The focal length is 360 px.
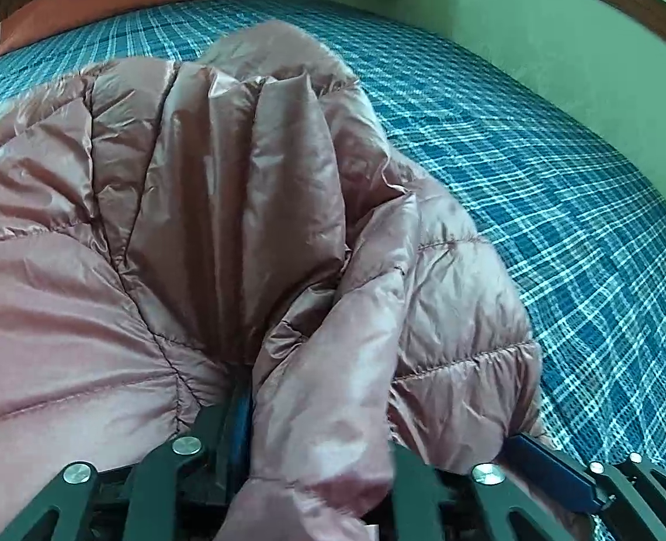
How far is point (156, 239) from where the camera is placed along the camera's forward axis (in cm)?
13.8

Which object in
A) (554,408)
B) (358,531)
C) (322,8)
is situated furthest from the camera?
(322,8)

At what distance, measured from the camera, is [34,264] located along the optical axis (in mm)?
120

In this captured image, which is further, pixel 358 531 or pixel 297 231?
pixel 297 231

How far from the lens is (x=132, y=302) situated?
14.4 cm

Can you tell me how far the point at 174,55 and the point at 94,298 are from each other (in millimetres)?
492

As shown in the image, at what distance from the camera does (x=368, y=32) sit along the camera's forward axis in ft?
2.23

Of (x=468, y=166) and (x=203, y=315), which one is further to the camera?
(x=468, y=166)

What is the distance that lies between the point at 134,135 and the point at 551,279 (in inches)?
11.66

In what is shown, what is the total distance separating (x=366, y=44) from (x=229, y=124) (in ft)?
1.96

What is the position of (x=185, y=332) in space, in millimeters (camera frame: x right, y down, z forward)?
(-63, 26, 147)

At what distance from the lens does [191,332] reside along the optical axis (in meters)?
0.15

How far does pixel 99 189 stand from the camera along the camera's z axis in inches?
5.54

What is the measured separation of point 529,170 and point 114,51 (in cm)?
67.8

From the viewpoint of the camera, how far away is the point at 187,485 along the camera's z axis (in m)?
0.06

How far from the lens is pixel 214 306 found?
0.459 ft

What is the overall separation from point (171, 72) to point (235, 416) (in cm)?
16.3

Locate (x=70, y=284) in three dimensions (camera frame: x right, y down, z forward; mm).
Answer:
(-113, 5, 129)

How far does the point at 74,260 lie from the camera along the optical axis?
13.3 centimetres

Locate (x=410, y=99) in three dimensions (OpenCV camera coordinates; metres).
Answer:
(0.103, -0.217, 0.422)

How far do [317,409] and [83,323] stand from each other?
4.39 inches

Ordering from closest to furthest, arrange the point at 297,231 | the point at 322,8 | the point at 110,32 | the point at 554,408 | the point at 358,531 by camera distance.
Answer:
the point at 358,531 < the point at 297,231 < the point at 554,408 < the point at 110,32 < the point at 322,8

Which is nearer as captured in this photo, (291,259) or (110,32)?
(291,259)
